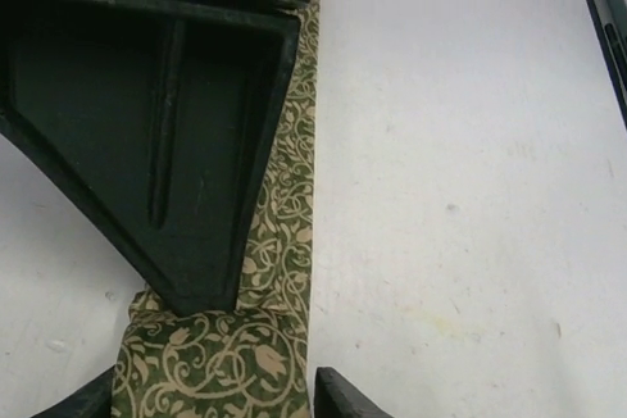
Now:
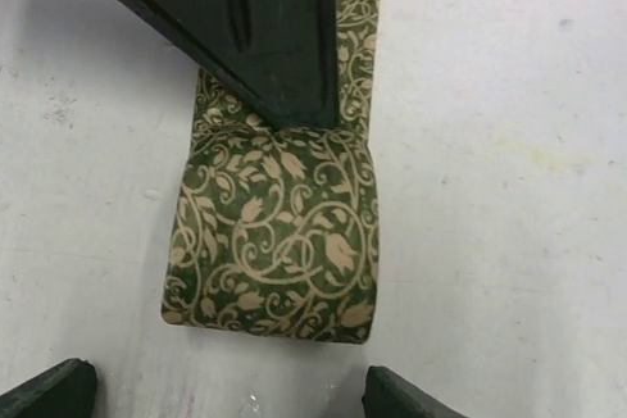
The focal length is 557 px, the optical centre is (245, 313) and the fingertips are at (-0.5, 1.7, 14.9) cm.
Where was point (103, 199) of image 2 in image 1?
[1, 348]
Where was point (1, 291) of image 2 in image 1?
out of view
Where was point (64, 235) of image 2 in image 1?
out of view
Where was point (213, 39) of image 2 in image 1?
[127, 210]
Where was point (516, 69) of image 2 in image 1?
[414, 244]
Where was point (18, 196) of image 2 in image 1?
out of view
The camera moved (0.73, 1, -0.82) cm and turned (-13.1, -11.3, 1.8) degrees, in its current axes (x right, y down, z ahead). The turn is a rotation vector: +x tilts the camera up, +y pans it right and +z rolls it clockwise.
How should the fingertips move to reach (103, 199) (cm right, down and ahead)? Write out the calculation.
Match in image 1: (1, 348)
Lens distortion: small
Corrected for the turn = (1, 348) rotated by (13.1, 11.3, -1.8) degrees = (121, 227)
Shift in y = 227 − 199 = 28 px
Pixels from centre = 227 − 313 = -86 px
Depth = (focal length × move down − pixels from centre × move ahead) / shift = (557 × 1 − (-86) × (-0.82)) / 28 = (557 − 70.52) / 28 = 486.48 / 28 = 17.4 cm
Right of the camera = (x − centre x) × depth / focal length = (103 − 245) × 17.4 / 557 = -4.4 cm
Down from the camera = (y − centre y) × depth / focal length = (199 − 313) × 17.4 / 557 = -3.6 cm
Offset = (right, down, depth) − fingertips = (-4.4, -3.6, 17.4) − (-0.5, 1.7, 14.9) = (-3.9, -5.3, 2.5) cm
Between the fingers? no
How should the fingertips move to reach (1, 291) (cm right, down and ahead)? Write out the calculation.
Match in image 1: out of view, so can't triangulate
Depth by eye ≈ 16.0 cm
Right of the camera = (x − centre x) × depth / focal length = (1 − 245) × 16.0 / 557 = -7.0 cm
Down from the camera = (y − centre y) × depth / focal length = (291 − 313) × 16.0 / 557 = -0.6 cm
Offset = (right, down, depth) − fingertips = (-7.0, -0.6, 16.0) − (-0.5, 1.7, 14.9) = (-6.5, -2.3, 1.1) cm
Between the fingers? no
